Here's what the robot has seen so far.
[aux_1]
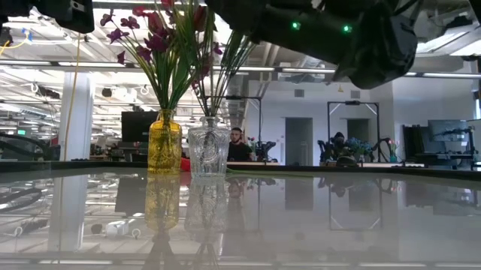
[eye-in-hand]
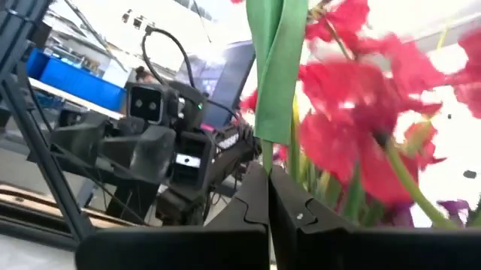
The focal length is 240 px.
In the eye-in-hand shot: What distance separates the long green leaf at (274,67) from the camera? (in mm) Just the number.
101

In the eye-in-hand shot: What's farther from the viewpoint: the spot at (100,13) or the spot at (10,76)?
spot at (100,13)

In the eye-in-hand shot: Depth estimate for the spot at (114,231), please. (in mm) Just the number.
34

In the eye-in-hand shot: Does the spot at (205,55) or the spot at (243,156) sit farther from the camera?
spot at (205,55)

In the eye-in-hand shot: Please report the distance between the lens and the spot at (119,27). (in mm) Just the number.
3864

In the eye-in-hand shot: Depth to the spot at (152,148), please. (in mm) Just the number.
247

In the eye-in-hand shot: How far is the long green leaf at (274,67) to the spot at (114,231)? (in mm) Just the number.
86

